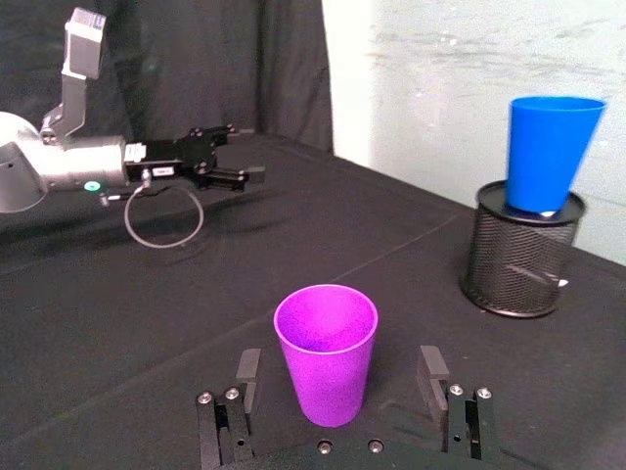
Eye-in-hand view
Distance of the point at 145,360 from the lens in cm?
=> Estimated at 32.5 cm.
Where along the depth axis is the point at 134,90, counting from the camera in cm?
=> 78.5 cm.
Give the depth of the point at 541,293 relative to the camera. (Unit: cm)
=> It's 32.9 cm away.
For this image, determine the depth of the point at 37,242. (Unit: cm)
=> The depth is 52.2 cm.
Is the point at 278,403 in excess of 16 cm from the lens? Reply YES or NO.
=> YES
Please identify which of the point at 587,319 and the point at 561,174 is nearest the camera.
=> The point at 561,174 is closer to the camera.
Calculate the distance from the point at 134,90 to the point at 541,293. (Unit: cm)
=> 80.3 cm or so.
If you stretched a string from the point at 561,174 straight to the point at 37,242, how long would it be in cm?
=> I get 61.3 cm.
